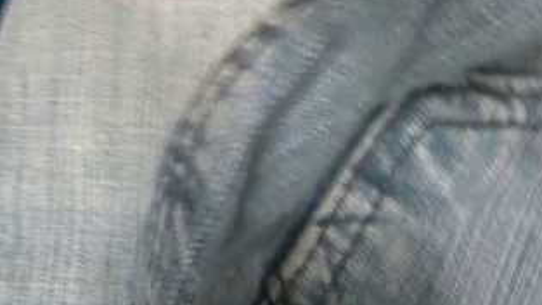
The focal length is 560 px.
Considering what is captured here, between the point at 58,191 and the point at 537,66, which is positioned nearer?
the point at 58,191

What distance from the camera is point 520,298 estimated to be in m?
0.131

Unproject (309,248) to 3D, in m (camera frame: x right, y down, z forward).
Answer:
(0.008, 0.021, 0.127)

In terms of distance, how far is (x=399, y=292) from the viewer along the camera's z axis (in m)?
0.128

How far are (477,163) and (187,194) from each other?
0.213ft

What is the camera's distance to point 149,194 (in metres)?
0.119

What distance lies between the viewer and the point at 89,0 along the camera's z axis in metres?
0.128

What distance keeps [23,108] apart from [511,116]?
0.111 m

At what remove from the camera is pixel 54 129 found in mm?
121

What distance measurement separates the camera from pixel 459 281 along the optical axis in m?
0.129

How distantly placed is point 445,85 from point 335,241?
0.044 metres

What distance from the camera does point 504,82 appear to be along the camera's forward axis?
13.8 cm

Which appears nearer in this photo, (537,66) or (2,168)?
(2,168)

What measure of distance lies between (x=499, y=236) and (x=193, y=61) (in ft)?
0.251

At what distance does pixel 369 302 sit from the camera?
12.7 centimetres

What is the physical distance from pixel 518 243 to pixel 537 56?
0.043m

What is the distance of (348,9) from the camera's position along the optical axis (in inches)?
5.01

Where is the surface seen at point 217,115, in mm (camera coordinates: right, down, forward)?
(-12, -8, 120)

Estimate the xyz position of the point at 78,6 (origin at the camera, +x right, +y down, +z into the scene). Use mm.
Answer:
(-46, -35, 127)

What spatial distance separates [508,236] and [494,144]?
0.020 meters
